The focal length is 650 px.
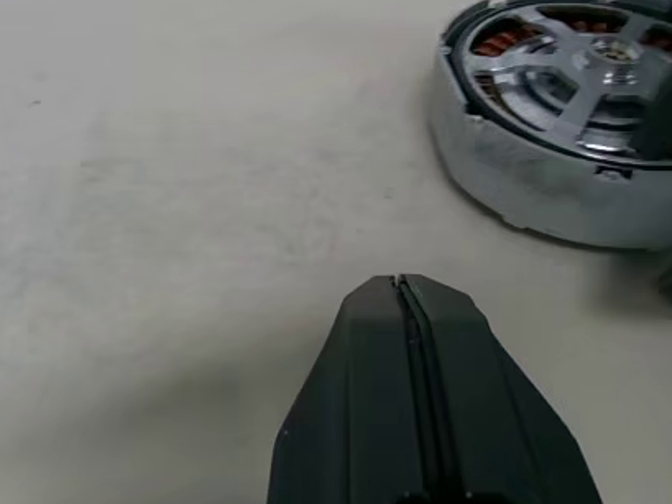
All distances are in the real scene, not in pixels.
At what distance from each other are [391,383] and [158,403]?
0.082m

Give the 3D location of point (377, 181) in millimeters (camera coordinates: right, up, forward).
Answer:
(12, 20, 185)

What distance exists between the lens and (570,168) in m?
0.151

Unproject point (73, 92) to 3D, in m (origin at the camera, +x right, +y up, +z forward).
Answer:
(-0.089, 0.054, 0.218)

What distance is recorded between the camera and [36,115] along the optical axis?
0.686 feet

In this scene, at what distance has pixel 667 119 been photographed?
14.6 centimetres

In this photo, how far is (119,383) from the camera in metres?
0.140

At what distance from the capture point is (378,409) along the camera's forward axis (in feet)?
0.216

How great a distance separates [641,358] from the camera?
14.1 cm

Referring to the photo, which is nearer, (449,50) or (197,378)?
(197,378)

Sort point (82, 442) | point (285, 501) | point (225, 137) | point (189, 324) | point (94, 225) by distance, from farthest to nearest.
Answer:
point (225, 137)
point (94, 225)
point (189, 324)
point (82, 442)
point (285, 501)

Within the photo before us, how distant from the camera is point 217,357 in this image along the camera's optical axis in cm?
14.4

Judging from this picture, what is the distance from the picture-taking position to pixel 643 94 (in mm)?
167

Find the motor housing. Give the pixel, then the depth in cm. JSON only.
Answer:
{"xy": [557, 125], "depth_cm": 16.1}

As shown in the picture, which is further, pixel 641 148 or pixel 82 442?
pixel 641 148

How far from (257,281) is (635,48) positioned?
0.126m

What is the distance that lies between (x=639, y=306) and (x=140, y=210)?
130 mm

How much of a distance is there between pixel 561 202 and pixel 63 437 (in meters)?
0.124
